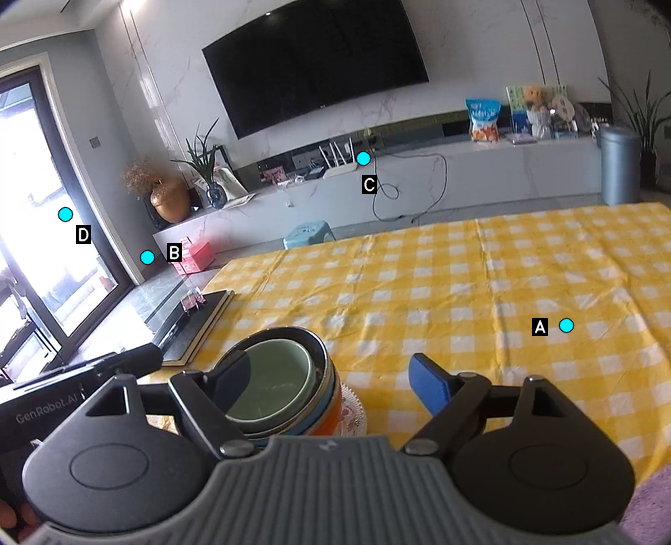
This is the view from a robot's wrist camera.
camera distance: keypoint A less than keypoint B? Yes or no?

Yes

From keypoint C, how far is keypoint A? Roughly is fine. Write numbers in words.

One hundred sixty-six centimetres

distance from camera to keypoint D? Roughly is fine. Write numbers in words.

One hundred ninety-two centimetres

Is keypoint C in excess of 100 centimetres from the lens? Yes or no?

Yes

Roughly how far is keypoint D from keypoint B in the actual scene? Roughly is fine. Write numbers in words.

Ninety-one centimetres

